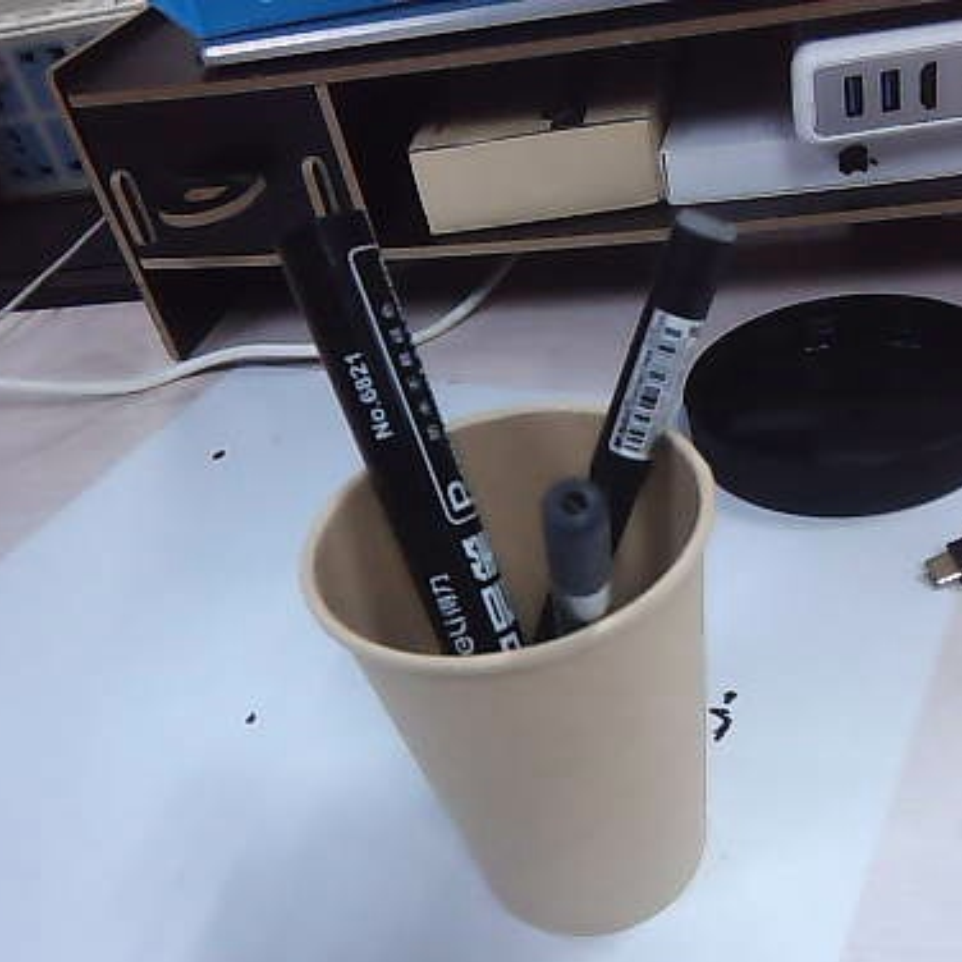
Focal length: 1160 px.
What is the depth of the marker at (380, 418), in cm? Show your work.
Actual size ~ 1.7 cm
Edges: (351, 430), (434, 397)
Size in pixels = sqrt((434 - 351)**2 + (430 - 397)**2) = 89 px
Depth = focal length * actual size / size in pixels = 1160 * 1.7 / 89 = 22.2 cm
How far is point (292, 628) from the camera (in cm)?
34.6
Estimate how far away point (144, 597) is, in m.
0.374
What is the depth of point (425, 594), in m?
0.224
